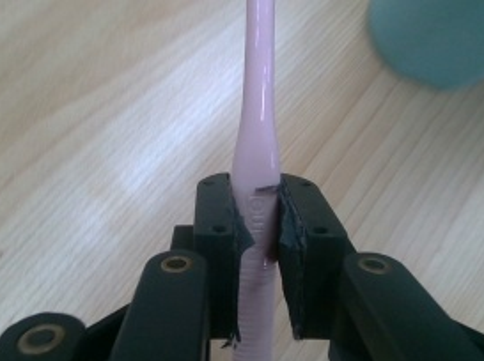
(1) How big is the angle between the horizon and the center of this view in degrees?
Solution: 74
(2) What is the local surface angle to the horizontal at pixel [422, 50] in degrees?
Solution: 86
